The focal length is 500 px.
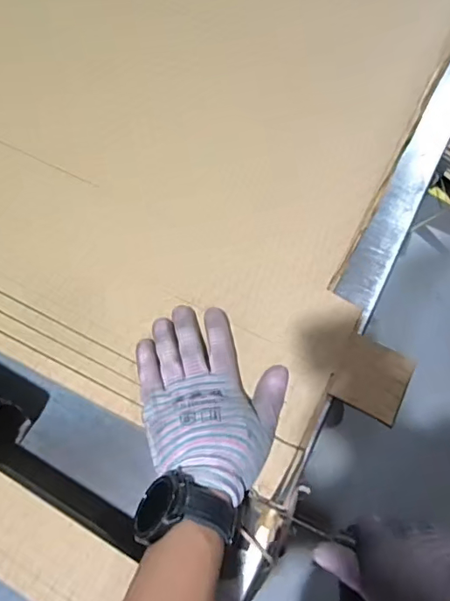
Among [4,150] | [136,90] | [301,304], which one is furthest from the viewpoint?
[136,90]

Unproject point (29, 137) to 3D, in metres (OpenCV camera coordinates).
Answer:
(-0.222, -0.186, 0.579)

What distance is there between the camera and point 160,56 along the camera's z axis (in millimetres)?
646

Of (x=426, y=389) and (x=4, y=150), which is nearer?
(x=4, y=150)

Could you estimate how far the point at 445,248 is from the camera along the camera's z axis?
4.895ft

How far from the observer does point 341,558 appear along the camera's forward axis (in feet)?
1.313

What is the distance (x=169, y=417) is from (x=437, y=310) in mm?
1193

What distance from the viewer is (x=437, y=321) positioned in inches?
54.23

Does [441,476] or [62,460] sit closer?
[62,460]

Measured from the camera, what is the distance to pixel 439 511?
123.6 cm

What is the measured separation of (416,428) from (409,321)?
287 mm

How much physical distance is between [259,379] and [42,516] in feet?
0.662

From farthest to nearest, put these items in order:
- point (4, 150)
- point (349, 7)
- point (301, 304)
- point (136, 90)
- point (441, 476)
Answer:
point (441, 476) > point (349, 7) > point (136, 90) > point (4, 150) > point (301, 304)

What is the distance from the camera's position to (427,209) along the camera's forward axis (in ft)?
5.021

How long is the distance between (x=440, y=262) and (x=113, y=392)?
1285mm

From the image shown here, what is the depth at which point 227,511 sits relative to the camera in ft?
1.186

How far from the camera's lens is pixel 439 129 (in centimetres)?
66.1

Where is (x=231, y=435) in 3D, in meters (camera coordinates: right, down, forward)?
(0.006, 0.105, 0.393)

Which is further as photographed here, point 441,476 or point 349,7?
point 441,476

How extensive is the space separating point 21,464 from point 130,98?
0.438 m

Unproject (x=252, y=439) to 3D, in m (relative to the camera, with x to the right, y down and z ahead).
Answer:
(0.022, 0.109, 0.394)

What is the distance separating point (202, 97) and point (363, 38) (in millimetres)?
248

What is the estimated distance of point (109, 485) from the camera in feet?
1.551
